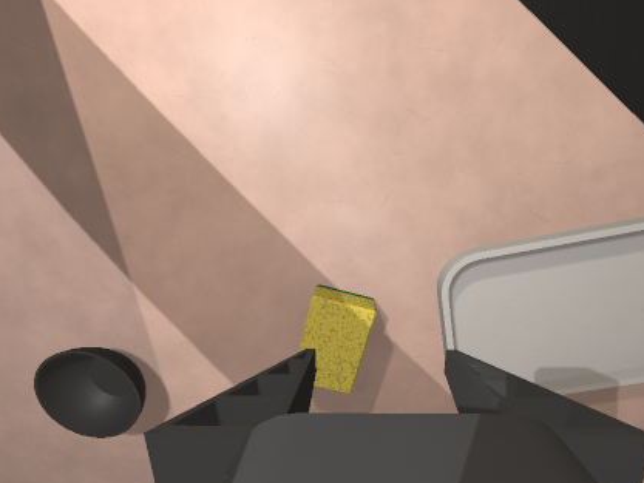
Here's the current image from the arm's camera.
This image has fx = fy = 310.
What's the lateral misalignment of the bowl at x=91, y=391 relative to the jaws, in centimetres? Left 32.1 cm
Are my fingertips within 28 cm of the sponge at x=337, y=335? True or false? True
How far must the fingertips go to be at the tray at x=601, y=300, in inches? Around 12.1 in
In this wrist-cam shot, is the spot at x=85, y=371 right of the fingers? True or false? False
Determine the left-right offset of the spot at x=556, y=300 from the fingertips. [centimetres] Right 19.9 cm
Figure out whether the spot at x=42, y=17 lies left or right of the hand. Left
